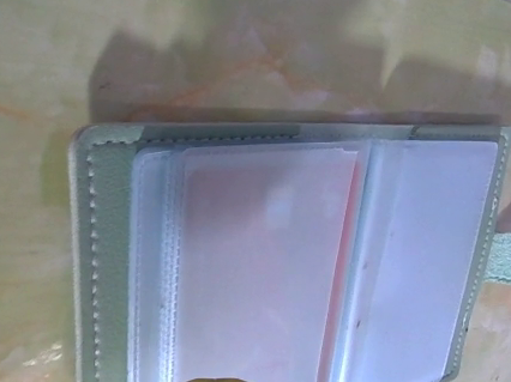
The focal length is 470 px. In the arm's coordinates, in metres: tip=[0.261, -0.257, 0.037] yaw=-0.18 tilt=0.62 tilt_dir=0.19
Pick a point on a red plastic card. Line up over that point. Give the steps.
Red plastic card: pixel (270, 263)
Going straight down, the gripper lands at: (171, 333)
Offset right in the picture ≈ 0.027 m
Offset up in the picture ≈ 0.012 m
Picture right, in the arm's axes = (cos(yaw), sin(yaw)) = (cos(-0.18), sin(-0.18)) = (0.984, -0.179)
Picture up, in the arm's axes = (-sin(yaw), cos(yaw)) = (0.179, 0.984)
Move = offset right × picture right + offset up × picture up = 0.027 × (0.984, -0.179) + 0.012 × (0.179, 0.984) = (0.029, 0.007) m
Target = tip + move = (0.261, -0.257) + (0.029, 0.007) = (0.290, -0.250) m
Length of the move = √(0.029² + 0.007²) = 0.030 m
Lined up already (within 0.02 m)? 0.030 ≥ 0.02, so no
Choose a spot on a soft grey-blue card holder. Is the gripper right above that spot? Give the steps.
Soft grey-blue card holder: pixel (96, 299)
Going straight down, the gripper lands at: (171, 333)
Offset right in the picture ≈ -0.015 m
Offset up in the picture ≈ 0.010 m
Picture right, in the arm's axes = (cos(yaw), sin(yaw)) = (cos(-0.18), sin(-0.18)) = (0.984, -0.179)
Picture up, in the arm's axes = (-sin(yaw), cos(yaw)) = (0.179, 0.984)
Move = offset right × picture right + offset up × picture up = -0.015 × (0.984, -0.179) + 0.010 × (0.179, 0.984) = (-0.013, 0.013) m
Target = tip + move = (0.261, -0.257) + (-0.013, 0.013) = (0.248, -0.244) m
Length of the move = √((-0.013)² + 0.013²) = 0.018 m
Lined up (within 0.02 m)? 0.018 < 0.02, so yes
